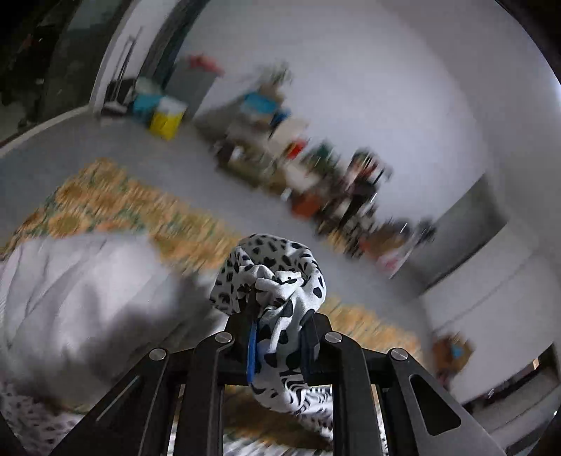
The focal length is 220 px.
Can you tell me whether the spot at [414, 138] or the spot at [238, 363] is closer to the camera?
spot at [238, 363]
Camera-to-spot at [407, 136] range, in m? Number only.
2.171
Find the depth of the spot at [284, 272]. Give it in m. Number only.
0.107
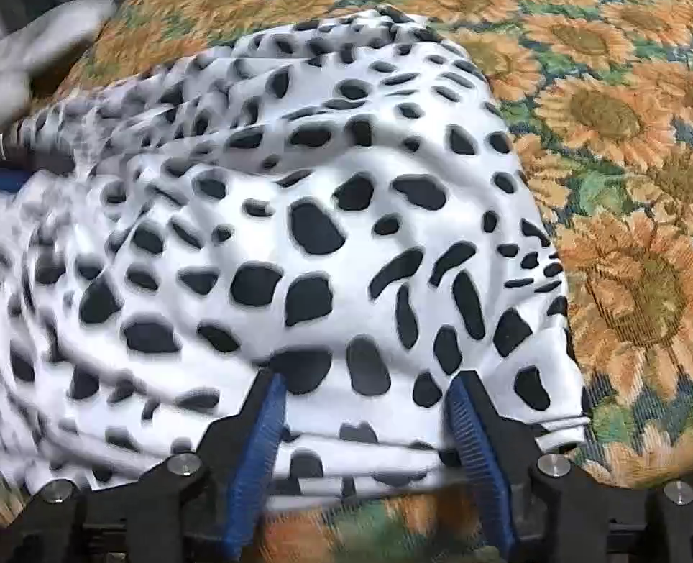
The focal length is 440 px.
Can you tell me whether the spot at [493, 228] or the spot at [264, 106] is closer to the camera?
spot at [493, 228]
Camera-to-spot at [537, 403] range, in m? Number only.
0.101
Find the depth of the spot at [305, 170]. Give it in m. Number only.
0.132
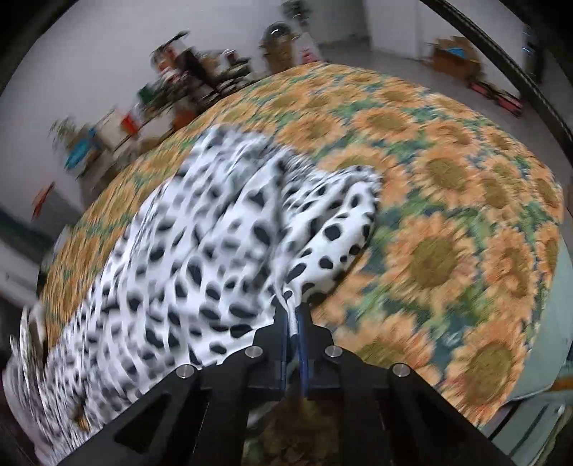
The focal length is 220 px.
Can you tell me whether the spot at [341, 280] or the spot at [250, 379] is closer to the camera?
spot at [250, 379]
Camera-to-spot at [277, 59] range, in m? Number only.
1.904
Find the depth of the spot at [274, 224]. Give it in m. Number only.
0.151
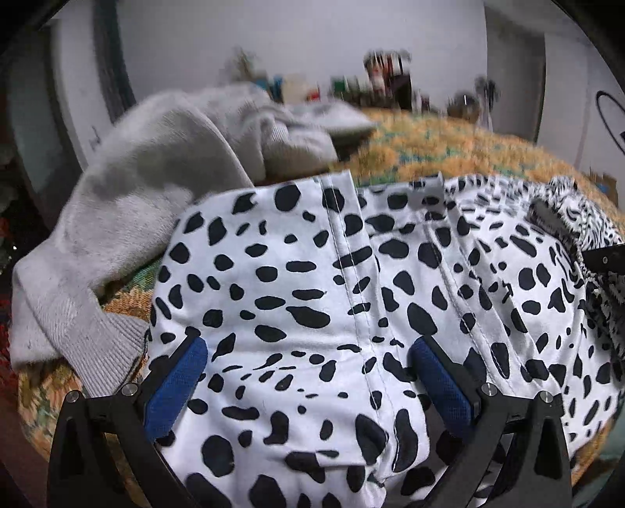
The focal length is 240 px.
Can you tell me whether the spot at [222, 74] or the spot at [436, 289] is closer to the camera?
spot at [436, 289]
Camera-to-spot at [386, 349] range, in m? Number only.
0.104
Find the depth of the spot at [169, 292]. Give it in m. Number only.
0.115
